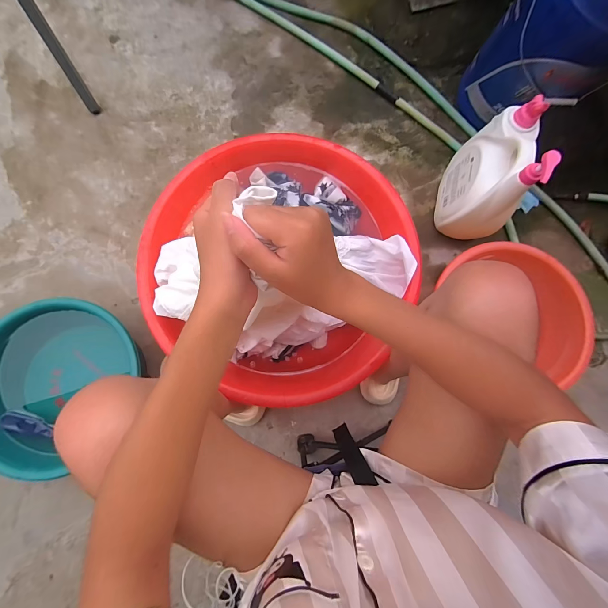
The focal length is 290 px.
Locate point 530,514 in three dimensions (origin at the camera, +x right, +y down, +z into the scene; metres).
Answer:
(0.181, 0.169, 0.229)

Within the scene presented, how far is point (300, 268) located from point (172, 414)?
0.476 feet

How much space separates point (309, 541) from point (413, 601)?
100 mm

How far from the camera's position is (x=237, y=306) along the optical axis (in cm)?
23.0

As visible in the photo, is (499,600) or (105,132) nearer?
(499,600)

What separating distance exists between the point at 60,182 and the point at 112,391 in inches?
32.76

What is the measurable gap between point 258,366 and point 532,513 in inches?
19.98

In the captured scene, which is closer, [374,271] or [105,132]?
[374,271]

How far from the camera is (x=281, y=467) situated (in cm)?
39.8

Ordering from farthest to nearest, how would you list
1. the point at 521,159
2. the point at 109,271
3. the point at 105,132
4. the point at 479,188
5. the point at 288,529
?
the point at 105,132 > the point at 109,271 > the point at 479,188 > the point at 521,159 > the point at 288,529

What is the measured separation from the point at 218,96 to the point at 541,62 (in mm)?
818

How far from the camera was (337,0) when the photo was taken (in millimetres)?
878

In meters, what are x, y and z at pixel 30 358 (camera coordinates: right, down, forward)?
(-0.612, 0.121, 0.639)

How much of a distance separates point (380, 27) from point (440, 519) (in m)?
1.197

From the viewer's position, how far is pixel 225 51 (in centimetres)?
87.4

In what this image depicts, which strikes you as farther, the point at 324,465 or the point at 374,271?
the point at 374,271

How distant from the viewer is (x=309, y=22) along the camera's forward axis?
34.26 inches

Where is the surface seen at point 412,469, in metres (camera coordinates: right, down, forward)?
(0.152, 0.231, 0.398)

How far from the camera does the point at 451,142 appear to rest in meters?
0.839

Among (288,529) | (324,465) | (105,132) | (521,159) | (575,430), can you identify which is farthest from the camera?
(105,132)

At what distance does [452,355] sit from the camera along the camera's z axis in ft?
0.812

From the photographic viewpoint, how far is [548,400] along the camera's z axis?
243 millimetres

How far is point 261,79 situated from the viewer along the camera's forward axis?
863 millimetres
